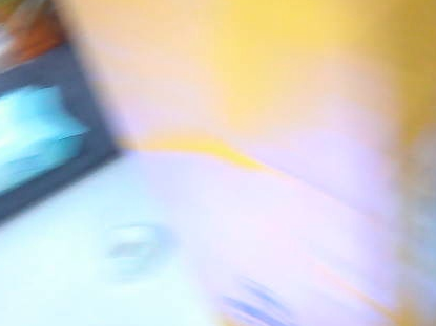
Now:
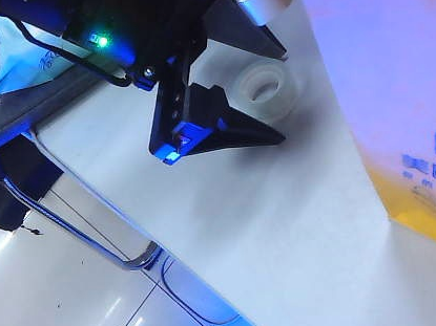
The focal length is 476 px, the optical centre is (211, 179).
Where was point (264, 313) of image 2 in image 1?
out of view
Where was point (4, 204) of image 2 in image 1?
out of view
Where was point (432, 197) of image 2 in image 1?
out of view
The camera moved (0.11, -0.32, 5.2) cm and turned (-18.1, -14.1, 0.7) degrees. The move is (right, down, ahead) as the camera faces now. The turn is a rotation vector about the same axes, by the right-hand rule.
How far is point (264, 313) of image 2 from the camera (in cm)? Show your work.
Match in image 1: out of view, so can't triangulate
Estimated depth ≈ 29.2 cm
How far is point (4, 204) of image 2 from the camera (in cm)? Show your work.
Match in image 1: out of view, so can't triangulate
Estimated depth ≈ 98.8 cm
